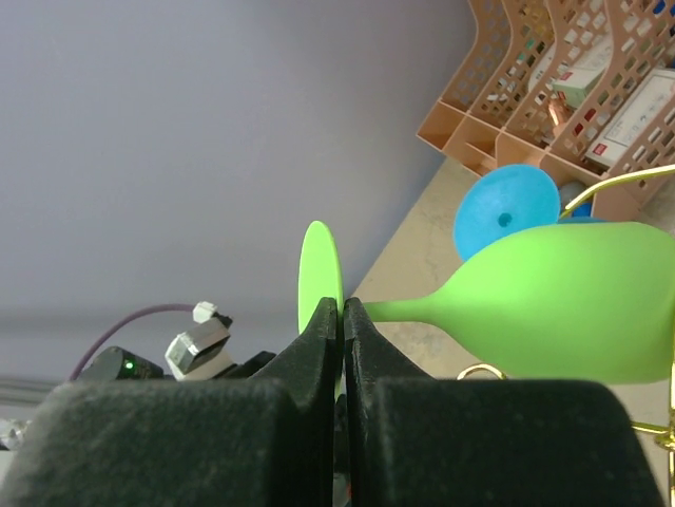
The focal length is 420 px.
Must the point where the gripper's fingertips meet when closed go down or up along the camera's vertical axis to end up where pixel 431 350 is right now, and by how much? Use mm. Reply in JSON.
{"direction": "down", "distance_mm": 122}

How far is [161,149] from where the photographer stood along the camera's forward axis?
0.60 m

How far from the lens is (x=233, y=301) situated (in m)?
0.79

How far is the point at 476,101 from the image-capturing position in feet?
1.92

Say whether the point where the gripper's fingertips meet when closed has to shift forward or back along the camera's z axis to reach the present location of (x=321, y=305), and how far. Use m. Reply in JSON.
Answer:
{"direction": "back", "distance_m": 0.018}

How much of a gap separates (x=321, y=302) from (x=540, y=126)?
521mm

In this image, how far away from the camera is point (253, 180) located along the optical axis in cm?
67.9

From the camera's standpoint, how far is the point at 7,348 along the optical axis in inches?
26.93

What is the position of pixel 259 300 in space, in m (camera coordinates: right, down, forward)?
(-0.166, 0.081, 0.813)

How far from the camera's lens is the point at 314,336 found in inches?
4.08

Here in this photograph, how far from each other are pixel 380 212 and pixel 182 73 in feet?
1.34

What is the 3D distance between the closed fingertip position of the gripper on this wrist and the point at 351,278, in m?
0.71

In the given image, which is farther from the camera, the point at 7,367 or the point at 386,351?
the point at 7,367

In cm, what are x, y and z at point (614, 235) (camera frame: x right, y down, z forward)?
(11.6, -1.0, 17.6)

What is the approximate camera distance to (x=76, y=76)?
52.3 cm

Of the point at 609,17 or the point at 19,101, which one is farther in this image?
the point at 19,101

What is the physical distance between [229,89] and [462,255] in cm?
46.5

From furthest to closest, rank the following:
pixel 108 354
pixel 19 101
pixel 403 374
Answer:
pixel 19 101
pixel 108 354
pixel 403 374

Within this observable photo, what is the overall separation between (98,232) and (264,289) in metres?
0.30

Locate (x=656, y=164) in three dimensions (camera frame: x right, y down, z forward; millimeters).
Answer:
(321, -98, 421)

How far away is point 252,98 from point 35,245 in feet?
1.29

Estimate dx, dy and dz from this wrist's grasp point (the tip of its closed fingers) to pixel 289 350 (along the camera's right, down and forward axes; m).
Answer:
(-0.012, 0.005, -0.054)

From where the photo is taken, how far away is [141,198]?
2.070 ft

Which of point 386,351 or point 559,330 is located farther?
point 559,330

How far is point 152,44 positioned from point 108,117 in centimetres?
11.5

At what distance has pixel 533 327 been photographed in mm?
166

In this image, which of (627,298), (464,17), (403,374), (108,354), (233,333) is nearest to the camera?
(403,374)
